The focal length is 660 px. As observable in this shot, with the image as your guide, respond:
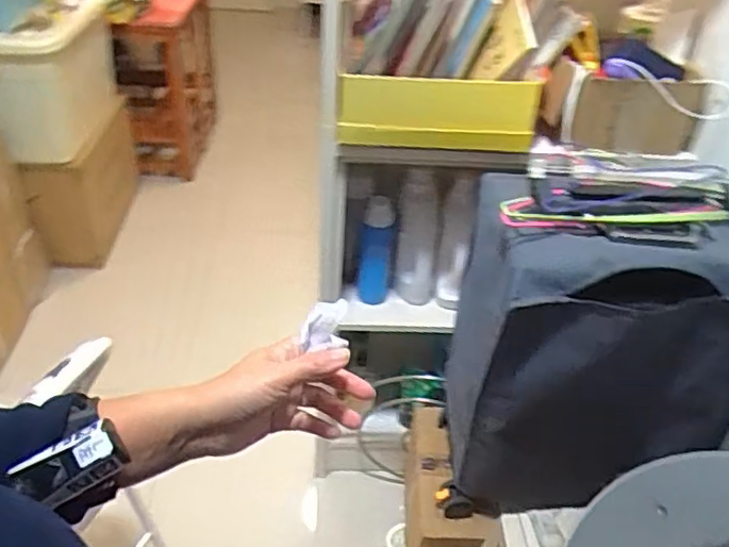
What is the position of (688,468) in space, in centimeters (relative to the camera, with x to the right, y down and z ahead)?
(30.9, 18.7, 62.6)

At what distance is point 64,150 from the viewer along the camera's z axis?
5.788ft

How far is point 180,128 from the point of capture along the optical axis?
2.403 meters

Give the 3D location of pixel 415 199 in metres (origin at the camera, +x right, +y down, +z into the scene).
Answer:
(0.098, -0.142, 1.260)

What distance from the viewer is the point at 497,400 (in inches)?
37.61

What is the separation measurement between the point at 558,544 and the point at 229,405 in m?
0.345

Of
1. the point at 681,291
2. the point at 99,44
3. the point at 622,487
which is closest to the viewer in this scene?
the point at 622,487

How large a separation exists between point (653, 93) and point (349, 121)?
0.453 meters

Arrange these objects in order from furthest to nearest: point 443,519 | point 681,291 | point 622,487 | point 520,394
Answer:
point 443,519 > point 520,394 > point 681,291 > point 622,487

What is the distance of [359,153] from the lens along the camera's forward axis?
1035 millimetres

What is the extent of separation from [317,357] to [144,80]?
2.305 meters

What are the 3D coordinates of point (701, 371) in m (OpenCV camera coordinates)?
(0.472, 0.138, 0.917)

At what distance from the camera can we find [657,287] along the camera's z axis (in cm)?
80.4

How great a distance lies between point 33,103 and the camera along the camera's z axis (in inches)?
65.73

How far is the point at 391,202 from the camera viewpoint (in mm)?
1268

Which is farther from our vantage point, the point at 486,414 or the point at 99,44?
the point at 99,44

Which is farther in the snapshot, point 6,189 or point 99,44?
point 99,44

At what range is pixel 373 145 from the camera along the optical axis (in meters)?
1.015

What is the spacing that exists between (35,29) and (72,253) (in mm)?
643

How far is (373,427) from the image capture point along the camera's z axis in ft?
5.214

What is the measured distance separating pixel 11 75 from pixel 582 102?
4.501ft

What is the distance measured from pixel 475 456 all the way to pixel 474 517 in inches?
6.02
